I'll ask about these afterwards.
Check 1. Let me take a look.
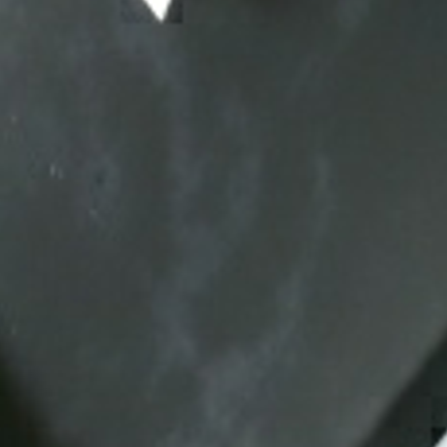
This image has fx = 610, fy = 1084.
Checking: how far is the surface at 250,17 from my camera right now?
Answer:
19.5 cm
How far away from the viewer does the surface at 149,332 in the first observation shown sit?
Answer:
21.4 cm
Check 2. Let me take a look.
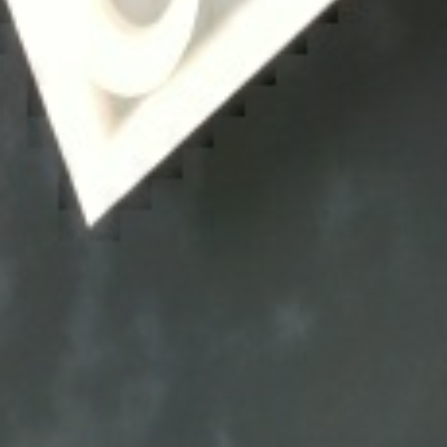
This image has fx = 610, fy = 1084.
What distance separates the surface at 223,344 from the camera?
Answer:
18.0 cm
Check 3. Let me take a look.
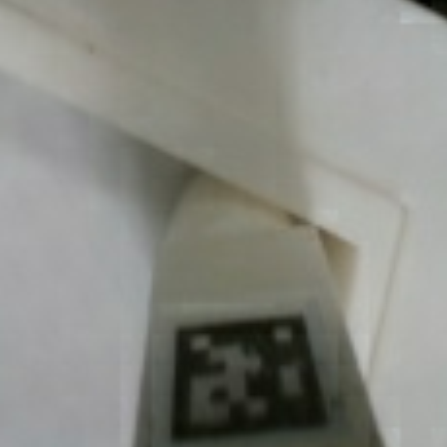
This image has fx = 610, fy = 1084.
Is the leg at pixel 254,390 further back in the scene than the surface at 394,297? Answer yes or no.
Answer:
No
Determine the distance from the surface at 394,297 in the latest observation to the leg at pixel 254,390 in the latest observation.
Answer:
5.2 cm
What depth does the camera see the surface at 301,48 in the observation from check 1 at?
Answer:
19.6 cm
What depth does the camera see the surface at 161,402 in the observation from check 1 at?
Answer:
21.9 cm
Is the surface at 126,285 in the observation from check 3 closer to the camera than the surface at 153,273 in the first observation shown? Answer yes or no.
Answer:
Yes
